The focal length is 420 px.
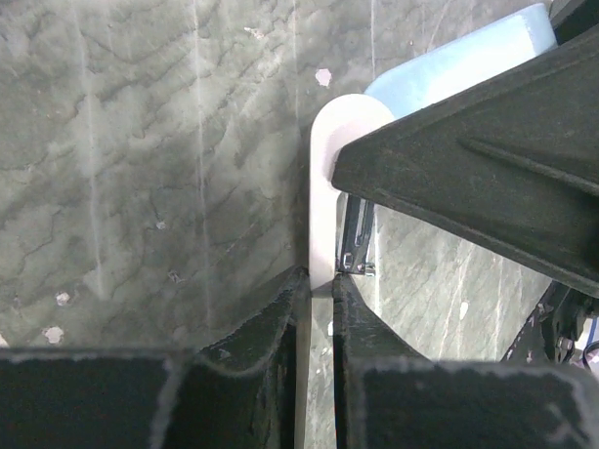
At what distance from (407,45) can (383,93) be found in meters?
0.062

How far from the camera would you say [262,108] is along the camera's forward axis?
5.32 inches

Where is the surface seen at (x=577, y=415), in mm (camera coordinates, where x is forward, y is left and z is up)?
(30, -21, -15)

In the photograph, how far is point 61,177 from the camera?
10.3cm

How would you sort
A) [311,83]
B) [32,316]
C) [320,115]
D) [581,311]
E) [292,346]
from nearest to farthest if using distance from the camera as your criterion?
[292,346] < [32,316] < [320,115] < [311,83] < [581,311]

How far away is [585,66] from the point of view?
0.091 meters

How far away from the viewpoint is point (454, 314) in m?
0.231

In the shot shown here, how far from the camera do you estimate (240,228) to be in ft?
0.445

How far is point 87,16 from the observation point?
0.103 metres

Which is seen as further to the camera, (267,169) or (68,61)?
(267,169)

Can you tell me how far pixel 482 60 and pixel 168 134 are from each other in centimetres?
9.5

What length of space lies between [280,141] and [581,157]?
0.289ft

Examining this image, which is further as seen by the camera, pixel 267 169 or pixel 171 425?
pixel 267 169

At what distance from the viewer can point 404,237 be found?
0.192m

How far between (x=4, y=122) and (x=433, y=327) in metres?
0.197

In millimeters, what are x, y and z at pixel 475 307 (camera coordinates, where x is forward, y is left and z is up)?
(247, -107, -51)

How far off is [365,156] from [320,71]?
0.166 feet

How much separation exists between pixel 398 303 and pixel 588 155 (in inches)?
4.50

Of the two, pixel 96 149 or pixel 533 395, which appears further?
pixel 96 149

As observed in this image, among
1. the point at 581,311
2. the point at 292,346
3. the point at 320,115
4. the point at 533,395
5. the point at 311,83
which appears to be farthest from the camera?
the point at 581,311

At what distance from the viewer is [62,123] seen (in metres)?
0.102

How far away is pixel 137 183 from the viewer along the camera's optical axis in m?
0.114

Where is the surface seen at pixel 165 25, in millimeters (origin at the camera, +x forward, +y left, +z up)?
(114, 35, 52)
